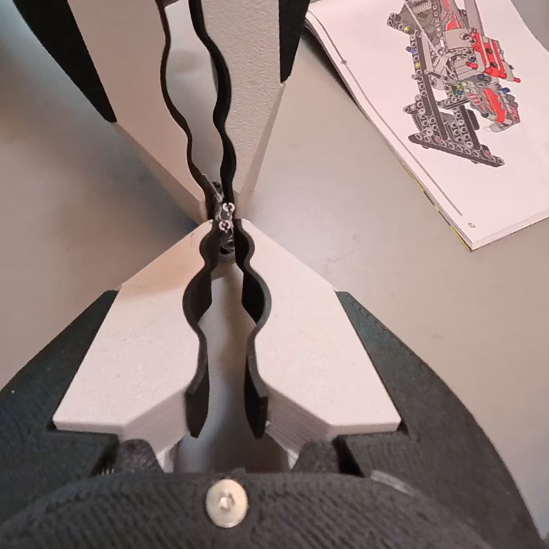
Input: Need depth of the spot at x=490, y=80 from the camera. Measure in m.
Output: approximately 0.227 meters
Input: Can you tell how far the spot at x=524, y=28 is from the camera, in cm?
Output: approximately 24.2 centimeters
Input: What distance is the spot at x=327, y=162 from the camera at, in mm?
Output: approximately 196 millimeters
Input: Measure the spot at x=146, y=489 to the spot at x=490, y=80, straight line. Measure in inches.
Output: approximately 10.7 inches
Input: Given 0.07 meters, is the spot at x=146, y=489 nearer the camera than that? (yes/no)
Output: yes
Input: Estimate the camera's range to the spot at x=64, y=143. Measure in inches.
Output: approximately 7.2 inches
